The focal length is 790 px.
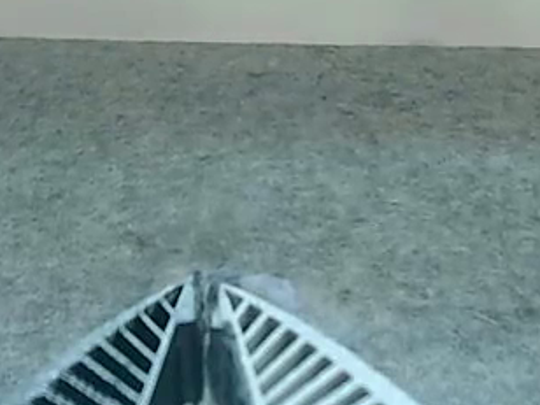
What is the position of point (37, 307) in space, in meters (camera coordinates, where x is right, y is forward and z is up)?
(-0.087, 0.296, -0.039)

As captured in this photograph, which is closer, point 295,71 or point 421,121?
point 421,121

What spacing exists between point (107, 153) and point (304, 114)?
10.1cm

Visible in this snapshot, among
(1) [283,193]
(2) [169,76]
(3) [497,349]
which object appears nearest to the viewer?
(3) [497,349]

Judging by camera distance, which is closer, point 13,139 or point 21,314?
point 21,314

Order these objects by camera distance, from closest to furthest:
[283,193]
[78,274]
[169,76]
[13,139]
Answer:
[78,274], [283,193], [13,139], [169,76]

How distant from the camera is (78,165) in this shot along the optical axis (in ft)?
1.218

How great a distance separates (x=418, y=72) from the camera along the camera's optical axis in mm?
435

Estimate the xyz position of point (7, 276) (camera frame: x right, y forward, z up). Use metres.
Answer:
(-0.104, 0.311, -0.029)

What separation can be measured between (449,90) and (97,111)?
18.6 cm

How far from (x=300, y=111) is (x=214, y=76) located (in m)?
0.060

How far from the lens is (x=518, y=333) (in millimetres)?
282

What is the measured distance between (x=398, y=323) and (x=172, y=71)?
220mm

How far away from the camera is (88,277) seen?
1.013 ft

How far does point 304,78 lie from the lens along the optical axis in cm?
43.4

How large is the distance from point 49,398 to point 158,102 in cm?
32.6

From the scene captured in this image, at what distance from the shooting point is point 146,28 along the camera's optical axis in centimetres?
47.2

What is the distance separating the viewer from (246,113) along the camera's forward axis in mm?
405

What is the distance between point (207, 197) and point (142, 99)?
96 mm

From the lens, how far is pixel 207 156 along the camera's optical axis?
1.228ft

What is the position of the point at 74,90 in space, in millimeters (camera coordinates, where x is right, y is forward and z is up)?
(-107, 427, 61)

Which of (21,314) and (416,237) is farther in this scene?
(416,237)

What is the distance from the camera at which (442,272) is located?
0.308 meters
